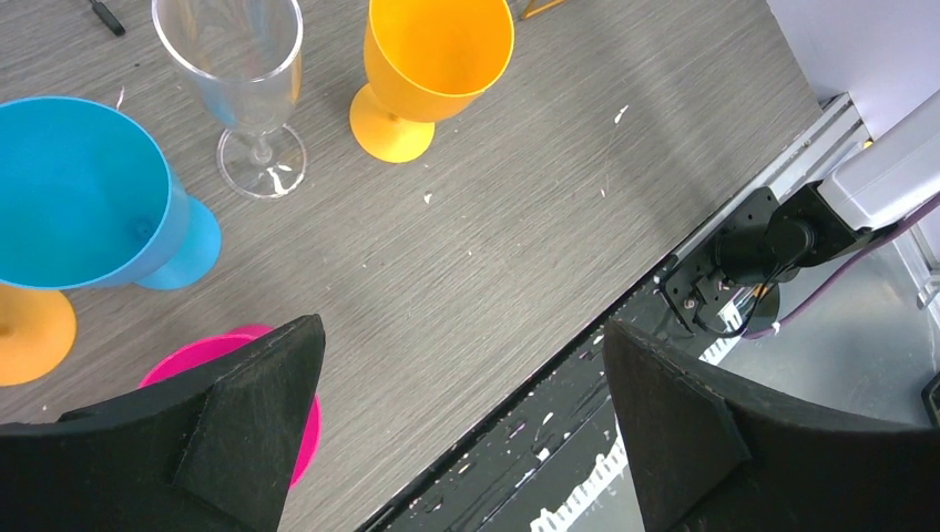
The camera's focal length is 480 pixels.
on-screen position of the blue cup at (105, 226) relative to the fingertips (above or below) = above
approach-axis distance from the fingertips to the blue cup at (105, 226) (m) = 0.12
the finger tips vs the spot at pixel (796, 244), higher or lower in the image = lower
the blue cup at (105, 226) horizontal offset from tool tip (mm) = 218 to the left
